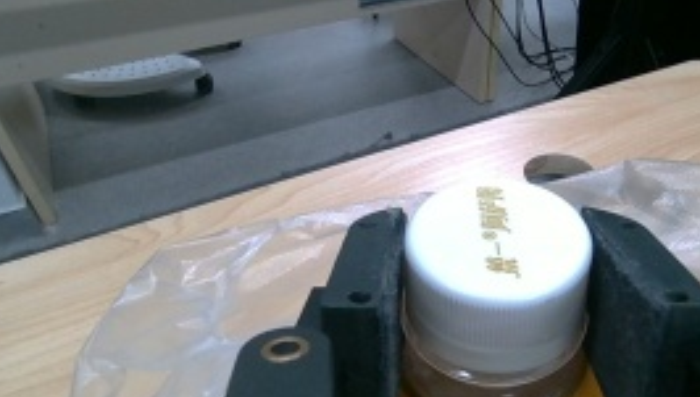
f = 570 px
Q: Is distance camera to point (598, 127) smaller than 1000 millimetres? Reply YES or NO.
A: YES
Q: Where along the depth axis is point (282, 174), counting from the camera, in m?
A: roughly 1.472 metres
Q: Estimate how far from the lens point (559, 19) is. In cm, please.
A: roughly 169.6 centimetres
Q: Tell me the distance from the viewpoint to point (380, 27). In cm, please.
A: roughly 218.0 centimetres
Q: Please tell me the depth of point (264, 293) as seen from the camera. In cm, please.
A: roughly 21.5 centimetres
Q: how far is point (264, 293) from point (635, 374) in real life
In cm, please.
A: roughly 16.1 centimetres
